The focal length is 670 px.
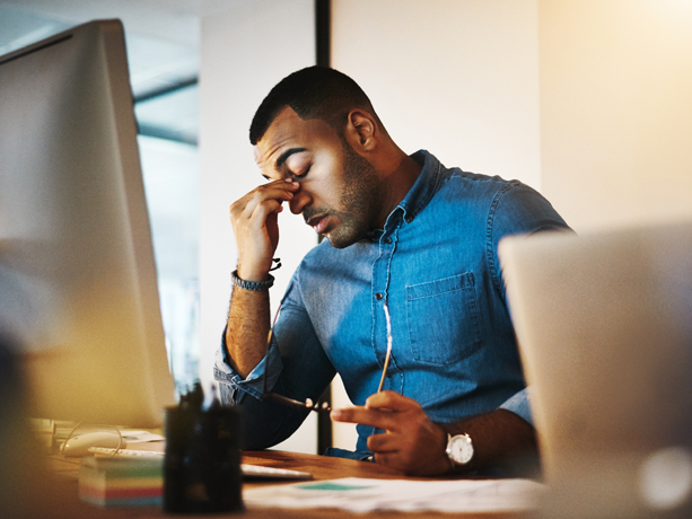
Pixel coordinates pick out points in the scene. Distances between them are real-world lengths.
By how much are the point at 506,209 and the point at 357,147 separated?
438mm

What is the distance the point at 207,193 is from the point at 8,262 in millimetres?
2657

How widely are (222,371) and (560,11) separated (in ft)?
5.78

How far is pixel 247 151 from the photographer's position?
321 centimetres

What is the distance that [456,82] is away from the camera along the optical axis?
8.56 ft

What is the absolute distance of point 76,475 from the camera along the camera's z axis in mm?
841

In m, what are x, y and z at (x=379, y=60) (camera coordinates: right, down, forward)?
(0.14, -0.84, 2.85)

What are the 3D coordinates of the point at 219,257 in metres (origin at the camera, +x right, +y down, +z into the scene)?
(-0.63, -0.01, 3.35)

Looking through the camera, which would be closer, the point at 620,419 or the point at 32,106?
the point at 620,419

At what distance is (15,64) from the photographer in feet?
2.45

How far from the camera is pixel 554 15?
2365 millimetres

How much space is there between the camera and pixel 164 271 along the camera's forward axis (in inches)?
299

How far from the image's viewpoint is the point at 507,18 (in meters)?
2.47

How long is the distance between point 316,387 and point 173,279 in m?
6.46

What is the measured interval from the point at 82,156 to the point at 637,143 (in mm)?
1975

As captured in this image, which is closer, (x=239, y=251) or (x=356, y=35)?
(x=239, y=251)

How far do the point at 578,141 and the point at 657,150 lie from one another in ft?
0.82

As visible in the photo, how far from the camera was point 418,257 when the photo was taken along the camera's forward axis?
1.42m

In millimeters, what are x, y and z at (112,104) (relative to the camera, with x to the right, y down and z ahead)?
(-224, -149, 640)

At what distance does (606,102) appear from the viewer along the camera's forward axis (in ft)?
7.42

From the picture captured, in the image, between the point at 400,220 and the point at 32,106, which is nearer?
the point at 32,106

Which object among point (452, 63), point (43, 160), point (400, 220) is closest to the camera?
point (43, 160)

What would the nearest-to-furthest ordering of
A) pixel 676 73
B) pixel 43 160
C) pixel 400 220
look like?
1. pixel 43 160
2. pixel 400 220
3. pixel 676 73
